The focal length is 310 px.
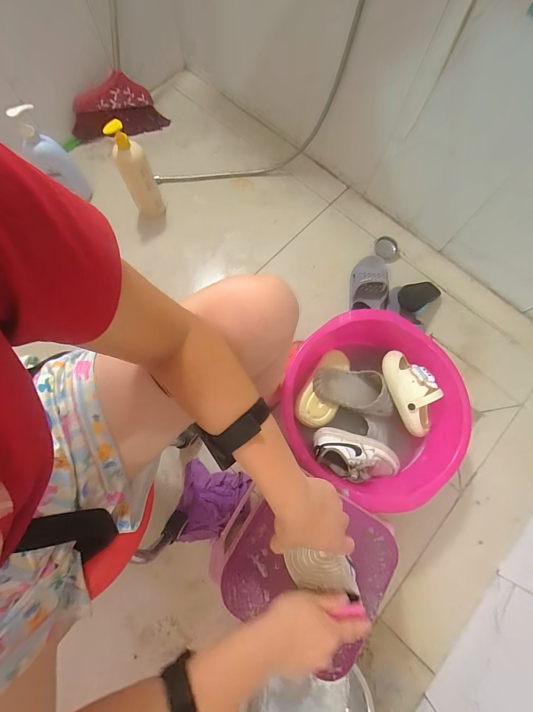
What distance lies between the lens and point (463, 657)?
0.638m

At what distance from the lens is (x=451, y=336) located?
882 millimetres

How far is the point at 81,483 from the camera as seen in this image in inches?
15.07

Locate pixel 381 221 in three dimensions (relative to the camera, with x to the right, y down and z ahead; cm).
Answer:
(36.7, -42.6, 97.2)

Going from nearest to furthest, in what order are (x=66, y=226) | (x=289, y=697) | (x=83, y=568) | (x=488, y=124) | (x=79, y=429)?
1. (x=66, y=226)
2. (x=79, y=429)
3. (x=83, y=568)
4. (x=289, y=697)
5. (x=488, y=124)

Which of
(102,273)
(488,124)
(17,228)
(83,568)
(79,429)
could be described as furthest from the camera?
(488,124)

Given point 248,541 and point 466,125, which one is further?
point 466,125

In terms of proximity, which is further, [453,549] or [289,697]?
[453,549]

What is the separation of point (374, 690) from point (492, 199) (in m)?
1.186

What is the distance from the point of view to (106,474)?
411 mm

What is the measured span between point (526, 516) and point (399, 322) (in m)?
0.591

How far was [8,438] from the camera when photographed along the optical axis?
0.695 ft

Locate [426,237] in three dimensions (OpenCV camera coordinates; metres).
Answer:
(0.503, -0.373, 0.964)

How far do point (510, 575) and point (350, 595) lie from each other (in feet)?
1.787

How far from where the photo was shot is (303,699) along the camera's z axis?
2.107ft

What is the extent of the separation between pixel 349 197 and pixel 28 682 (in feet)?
4.266

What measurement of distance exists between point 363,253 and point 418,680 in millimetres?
1057

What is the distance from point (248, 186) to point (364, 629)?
1115 millimetres

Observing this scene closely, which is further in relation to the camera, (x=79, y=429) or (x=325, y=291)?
(x=325, y=291)

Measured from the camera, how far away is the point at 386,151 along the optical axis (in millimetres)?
900

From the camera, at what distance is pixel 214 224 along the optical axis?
3.407 feet

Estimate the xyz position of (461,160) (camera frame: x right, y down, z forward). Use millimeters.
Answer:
(512, -513, 805)

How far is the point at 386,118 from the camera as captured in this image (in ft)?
2.806
